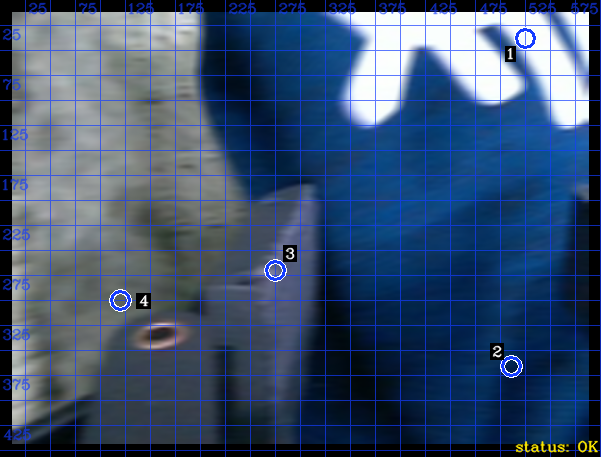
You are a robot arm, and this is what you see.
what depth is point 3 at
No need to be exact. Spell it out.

eight centimetres

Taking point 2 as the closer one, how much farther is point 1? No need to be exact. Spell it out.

four centimetres

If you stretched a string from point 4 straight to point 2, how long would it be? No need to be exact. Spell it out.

nine centimetres

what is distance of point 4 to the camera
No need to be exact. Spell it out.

fifteen centimetres

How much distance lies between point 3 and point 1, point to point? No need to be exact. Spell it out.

twelve centimetres

